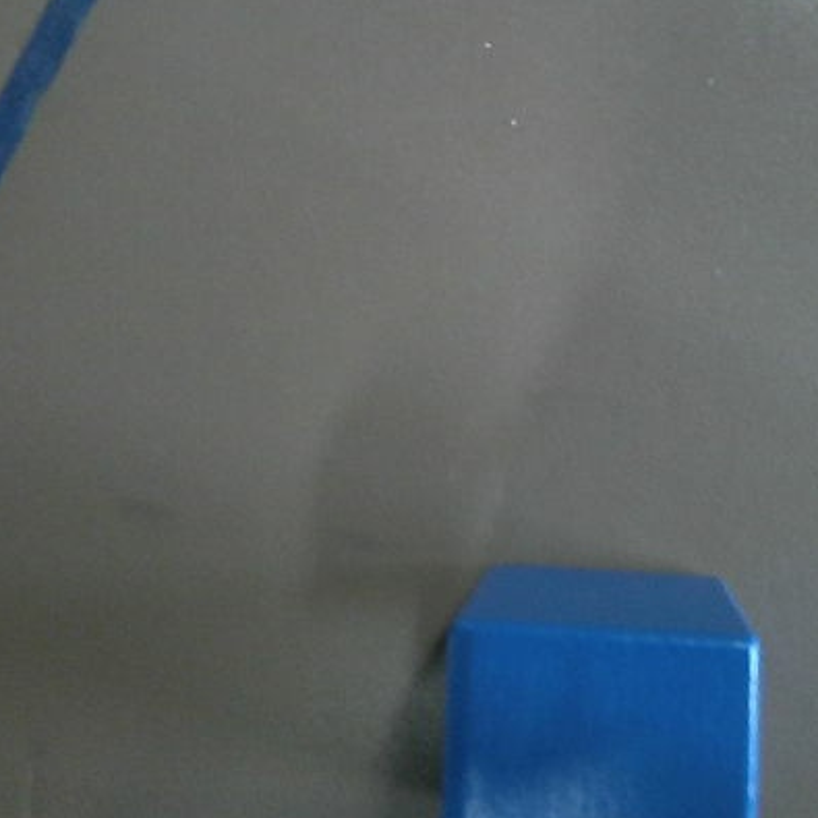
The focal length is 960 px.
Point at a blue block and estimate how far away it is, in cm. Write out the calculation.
Position in the image: (607, 690)
Endpoints: (448, 702), (758, 702)
Size in the image = 758 - 448 = 310 px
Real size: about 4.9 cm
Depth = focal length * real size / size in the image = 960 * 4.9 / 310 = 15.2 cm
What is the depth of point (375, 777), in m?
0.202
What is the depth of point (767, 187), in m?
0.203
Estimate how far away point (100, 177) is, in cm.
21.3
